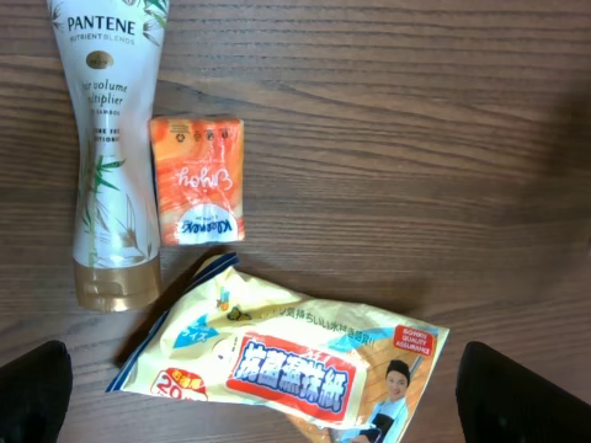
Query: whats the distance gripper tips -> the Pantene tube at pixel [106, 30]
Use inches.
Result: Approximately 6.3 inches.
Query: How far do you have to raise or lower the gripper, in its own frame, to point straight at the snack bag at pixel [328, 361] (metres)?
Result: The up/down offset of the snack bag at pixel [328, 361] from the tool axis, in the end effector's frame, is 0.138 metres down.
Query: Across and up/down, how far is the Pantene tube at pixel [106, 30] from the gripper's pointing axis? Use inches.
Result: Aligning the claw with the Pantene tube at pixel [106, 30] in the gripper frame takes 2.6 inches to the left and 2.8 inches up.
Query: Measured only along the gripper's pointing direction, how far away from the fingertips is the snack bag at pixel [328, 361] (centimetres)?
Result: The snack bag at pixel [328, 361] is 13.7 centimetres ahead.
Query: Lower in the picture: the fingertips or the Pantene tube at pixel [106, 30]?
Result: In the picture, the fingertips appear lower than the Pantene tube at pixel [106, 30].
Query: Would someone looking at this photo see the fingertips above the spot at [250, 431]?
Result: Yes.
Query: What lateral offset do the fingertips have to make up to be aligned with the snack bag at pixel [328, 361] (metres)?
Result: Maybe 0.050 metres to the right.
